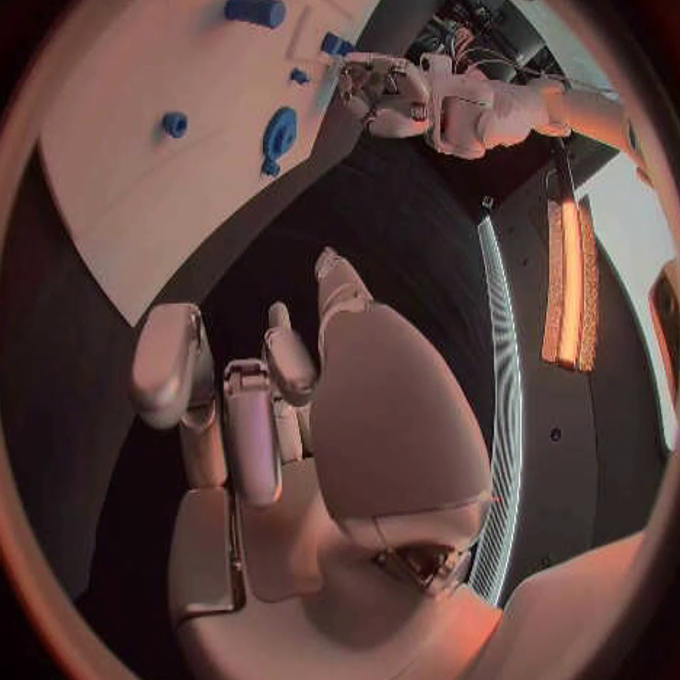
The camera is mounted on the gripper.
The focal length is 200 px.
[request] Give me the depth of pixel (221, 183). Answer in a sentence.
[reply] The estimated depth of pixel (221, 183) from the camera is 0.168 m.
[request] What's the length of the vector from pixel (454, 332) to pixel (244, 196)? Answer in a sentence.
[reply] Taking depth into account, pixel (454, 332) and pixel (244, 196) are 1.284 m apart.
[request] Measure how much further back pixel (454, 332) is relative to pixel (227, 250). Answer in a sentence.
[reply] The camera's distance to pixel (454, 332) is greater than its distance to pixel (227, 250) by 0.881 m.
[request] Okay, pixel (244, 196) versus pixel (207, 183): which one's closer to the camera? Answer in a sentence.
[reply] Of pixel (244, 196) and pixel (207, 183), the camera is closer to pixel (207, 183).
